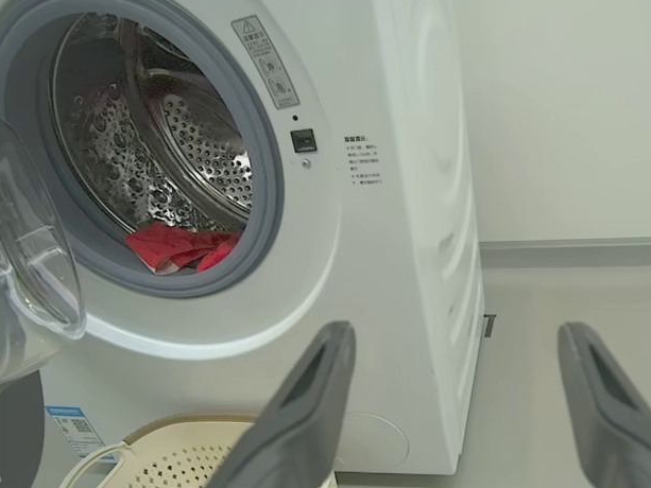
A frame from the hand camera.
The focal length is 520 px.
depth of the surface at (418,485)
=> Somewhere near 69.2cm.
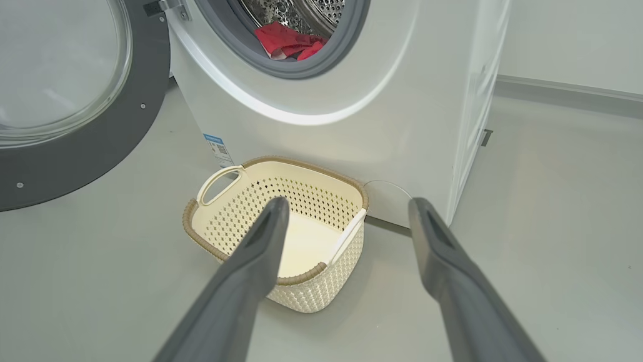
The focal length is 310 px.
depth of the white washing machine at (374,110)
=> Somewhere near 48.3cm.
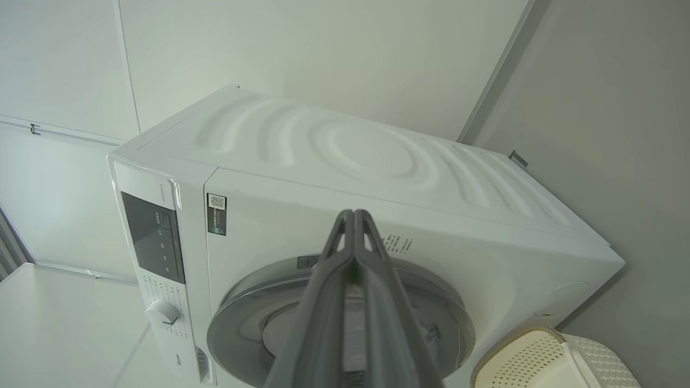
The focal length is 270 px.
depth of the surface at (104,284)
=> Somewhere near 147.4cm.
